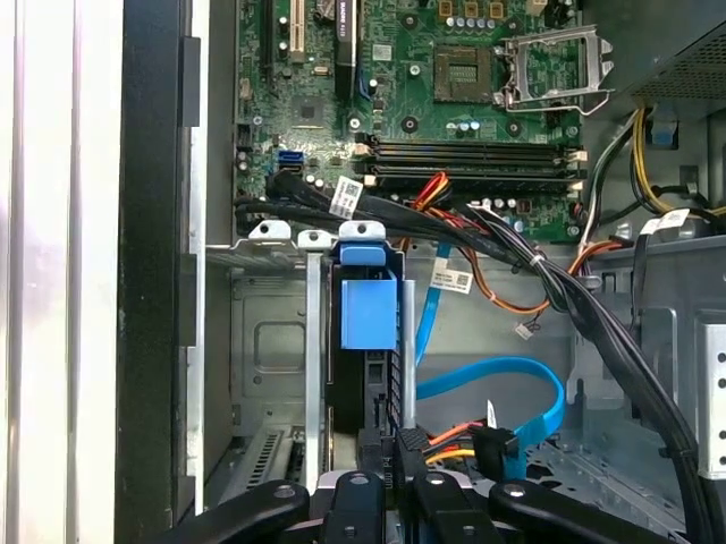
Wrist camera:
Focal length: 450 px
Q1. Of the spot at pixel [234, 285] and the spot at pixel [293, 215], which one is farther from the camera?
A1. The spot at pixel [234, 285]

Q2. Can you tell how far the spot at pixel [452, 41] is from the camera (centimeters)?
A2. 32.0 cm

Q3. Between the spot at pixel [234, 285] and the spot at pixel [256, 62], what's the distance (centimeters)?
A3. 15.5 cm

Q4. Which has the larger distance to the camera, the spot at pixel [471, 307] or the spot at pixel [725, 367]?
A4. The spot at pixel [471, 307]

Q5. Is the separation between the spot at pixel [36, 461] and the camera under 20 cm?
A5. No

